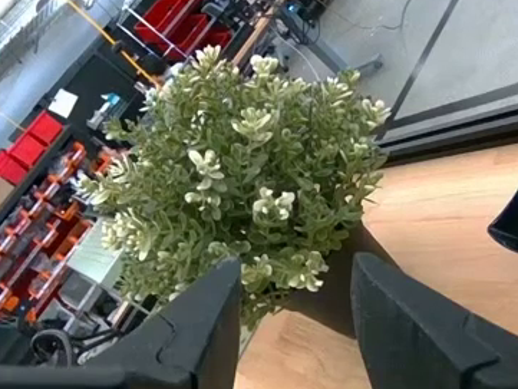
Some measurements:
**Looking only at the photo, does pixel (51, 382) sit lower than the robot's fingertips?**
yes

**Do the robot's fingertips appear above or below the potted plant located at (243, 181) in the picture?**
below

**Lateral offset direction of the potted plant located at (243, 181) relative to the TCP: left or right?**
left

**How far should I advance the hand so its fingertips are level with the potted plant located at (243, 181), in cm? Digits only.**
13.8

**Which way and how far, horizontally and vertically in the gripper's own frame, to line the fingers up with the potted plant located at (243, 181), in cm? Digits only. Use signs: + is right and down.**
-1.2, 2.5

